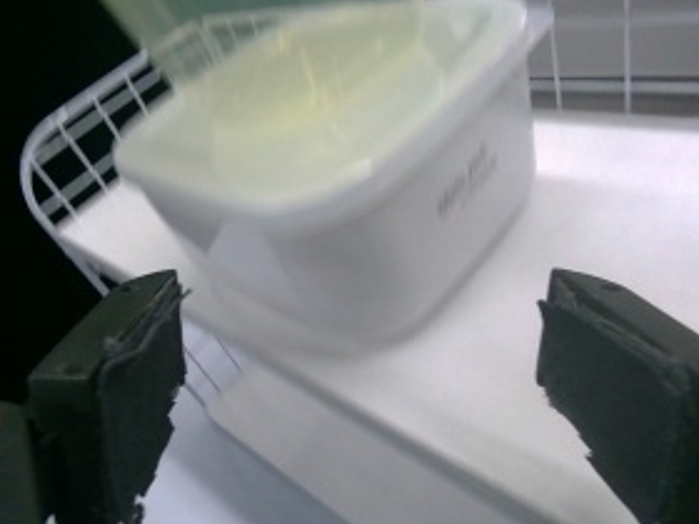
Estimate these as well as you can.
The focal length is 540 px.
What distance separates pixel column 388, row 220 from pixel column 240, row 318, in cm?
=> 8.4
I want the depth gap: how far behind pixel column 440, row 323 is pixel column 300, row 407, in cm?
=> 22.8
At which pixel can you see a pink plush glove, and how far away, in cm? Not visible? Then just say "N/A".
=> N/A
